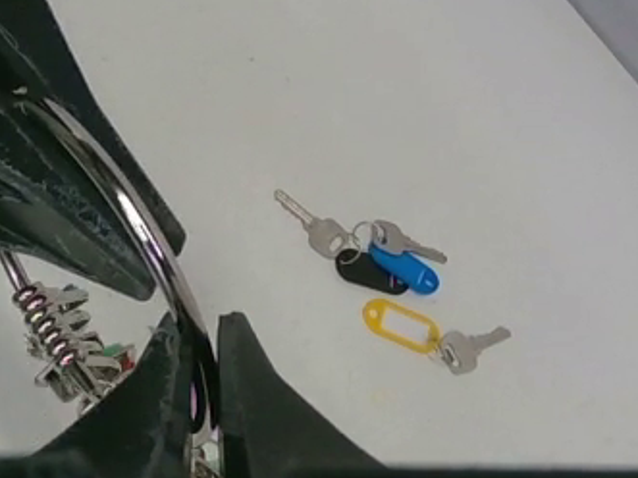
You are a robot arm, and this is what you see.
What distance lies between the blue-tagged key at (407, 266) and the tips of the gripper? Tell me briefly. Straight-line range from the fingertips to the blue-tagged key at (407, 266): 327 millimeters.
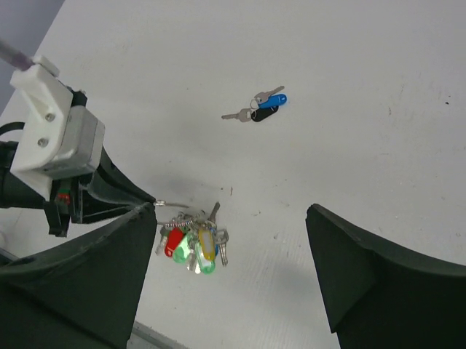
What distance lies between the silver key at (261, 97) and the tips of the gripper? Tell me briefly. Straight-line range from the fingertips to the silver key at (261, 97): 366 millimeters.
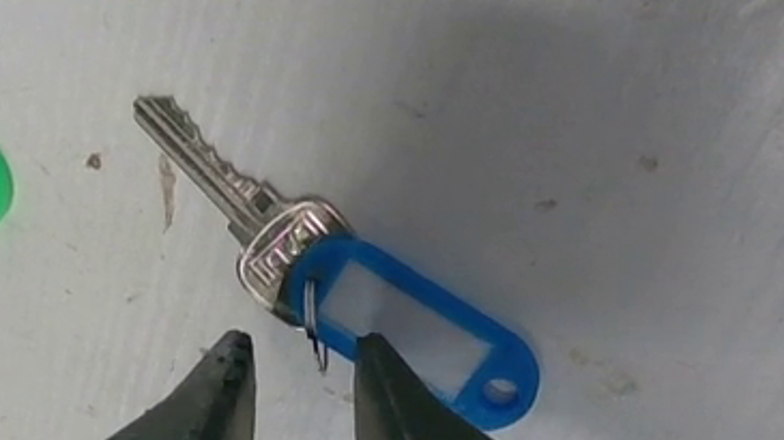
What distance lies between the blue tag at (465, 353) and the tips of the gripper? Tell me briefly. Straight-line range from the fingertips to the blue tag at (465, 353): 29 millimeters.
